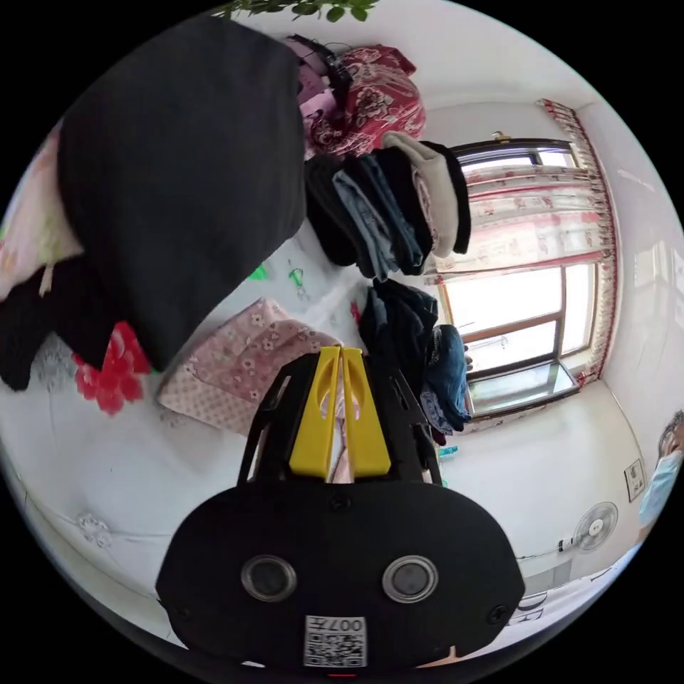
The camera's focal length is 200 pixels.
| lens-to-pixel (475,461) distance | 1.609 m |
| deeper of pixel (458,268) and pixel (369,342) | pixel (458,268) |
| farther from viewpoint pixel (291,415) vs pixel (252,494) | pixel (291,415) |
